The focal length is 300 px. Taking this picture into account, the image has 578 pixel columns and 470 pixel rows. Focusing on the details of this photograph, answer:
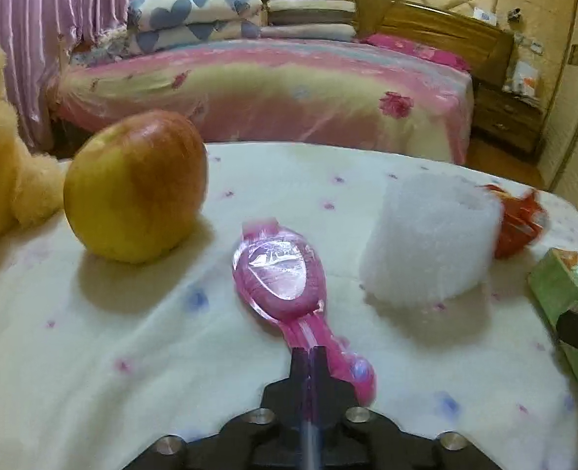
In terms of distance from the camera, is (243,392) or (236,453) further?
(243,392)

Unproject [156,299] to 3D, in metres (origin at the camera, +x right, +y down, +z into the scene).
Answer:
(-0.067, 0.031, 0.140)

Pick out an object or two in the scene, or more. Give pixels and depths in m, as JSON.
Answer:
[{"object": "worktop", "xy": [57, 345], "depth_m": 0.116}, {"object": "white foam sleeve", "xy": [431, 242], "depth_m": 0.116}, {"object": "apple", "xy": [136, 192], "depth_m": 0.122}, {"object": "wrapped pink brush", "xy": [286, 280], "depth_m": 0.138}]

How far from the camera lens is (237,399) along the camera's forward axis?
10.4 cm

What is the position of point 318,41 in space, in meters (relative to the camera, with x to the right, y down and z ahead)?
(0.126, -0.989, 1.308)

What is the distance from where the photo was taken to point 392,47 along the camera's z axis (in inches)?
64.40

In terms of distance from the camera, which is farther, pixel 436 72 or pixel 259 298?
pixel 436 72

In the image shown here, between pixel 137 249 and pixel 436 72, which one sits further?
pixel 436 72

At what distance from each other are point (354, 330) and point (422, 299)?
0.037m

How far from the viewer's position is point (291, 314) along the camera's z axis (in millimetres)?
128

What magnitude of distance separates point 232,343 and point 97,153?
10.9 centimetres

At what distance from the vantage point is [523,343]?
122 mm

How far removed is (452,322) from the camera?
0.135 m

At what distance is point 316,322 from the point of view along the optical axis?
0.127 meters

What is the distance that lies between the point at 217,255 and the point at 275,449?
0.114m

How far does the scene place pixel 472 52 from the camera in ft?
5.446

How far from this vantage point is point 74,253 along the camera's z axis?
0.166m

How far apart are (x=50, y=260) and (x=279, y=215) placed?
0.537 ft
